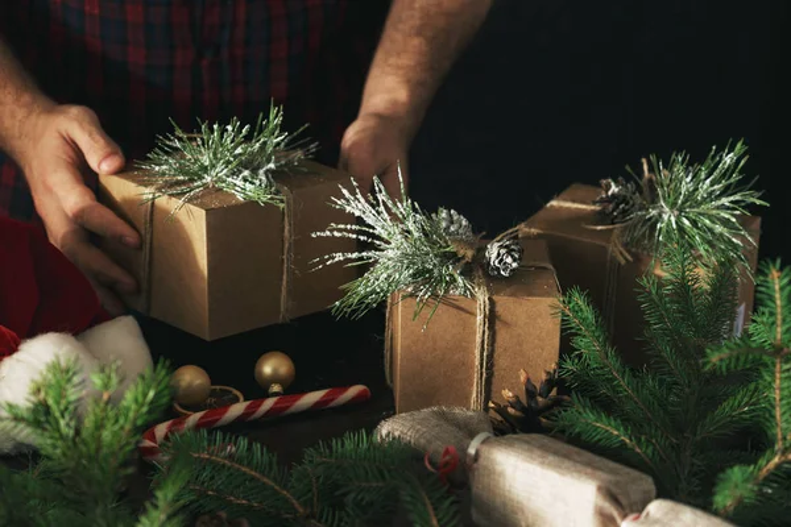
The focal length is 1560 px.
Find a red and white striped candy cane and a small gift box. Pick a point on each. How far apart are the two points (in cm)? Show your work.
Red and white striped candy cane: pixel (251, 414), depth ≈ 117.1 cm
Small gift box: pixel (231, 244), depth ≈ 128.1 cm
Offset across the image ≈ 13.2 cm
Depth offset = 128.1 - 117.1 = 11.0 cm
Total distance = √(offset across the image² + depth offset²) = √(13.2² + 11.0²) = 17.2 cm
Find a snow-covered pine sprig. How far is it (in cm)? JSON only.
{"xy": [410, 252], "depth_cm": 115.3}
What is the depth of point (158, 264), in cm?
132.3
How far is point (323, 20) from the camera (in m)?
1.705
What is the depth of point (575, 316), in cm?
108.1
